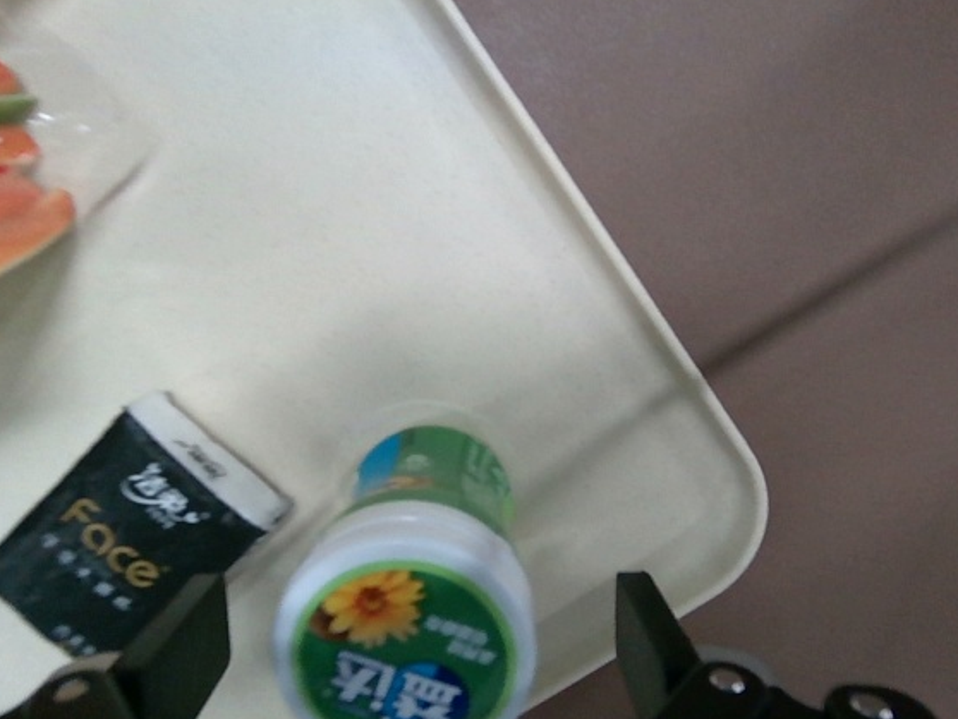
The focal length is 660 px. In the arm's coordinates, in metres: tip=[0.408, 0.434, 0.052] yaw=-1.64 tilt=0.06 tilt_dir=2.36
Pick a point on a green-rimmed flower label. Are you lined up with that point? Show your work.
Green-rimmed flower label: pixel (402, 651)
Spot straight below the gripper: (428, 579)
Error right in the image ≈ -0.003 m
Error up in the image ≈ -0.002 m
Image right, in the arm's axes = (cos(yaw), sin(yaw)) = (cos(-1.64), sin(-1.64)) = (-0.069, -0.998)
Image up, in the arm's axes = (-sin(yaw), cos(yaw)) = (0.998, -0.069)
Move = error right × image right + error up × image up = -0.003 × (-0.069, -0.998) + (-0.002) × (0.998, -0.069) = (-0.002, 0.003) m
Goal = tip + move = (0.408, 0.434) + (-0.002, 0.003) = (0.406, 0.437) m
Length of the move = √((-0.002)² + 0.003²) = 0.004 m
Lined up (within 0.02 m)? 0.004 < 0.02, so yes
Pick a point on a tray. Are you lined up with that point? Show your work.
Tray: pixel (349, 239)
Spot straight below the gripper: (428, 579)
Error right in the image ≈ -0.028 m
Error up in the image ≈ 0.079 m
Image right, in the arm's axes = (cos(yaw), sin(yaw)) = (cos(-1.64), sin(-1.64)) = (-0.069, -0.998)
Image up, in the arm's axes = (-sin(yaw), cos(yaw)) = (0.998, -0.069)
Move = error right × image right + error up × image up = -0.028 × (-0.069, -0.998) + 0.079 × (0.998, -0.069) = (0.081, 0.022) m
Goal = tip + move = (0.408, 0.434) + (0.081, 0.022) = (0.489, 0.456) m
Length of the move = √(0.081² + 0.022²) = 0.084 m
Lined up (within 0.02 m)? 0.084 ≥ 0.02, so no
